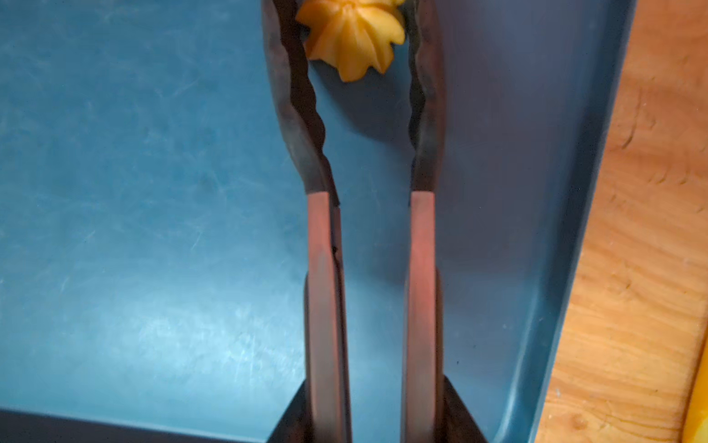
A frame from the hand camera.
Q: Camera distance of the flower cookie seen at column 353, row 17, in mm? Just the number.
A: 112
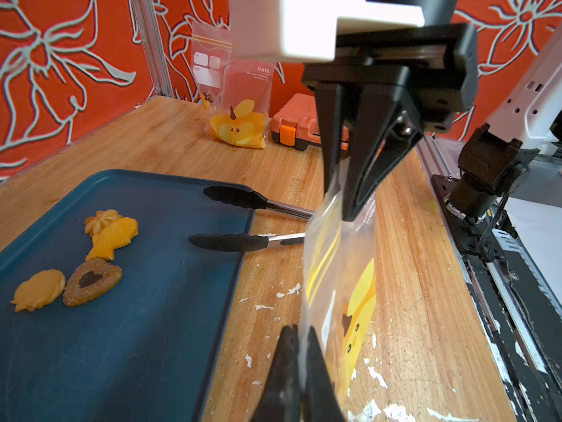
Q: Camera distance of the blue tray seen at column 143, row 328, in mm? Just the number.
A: 259
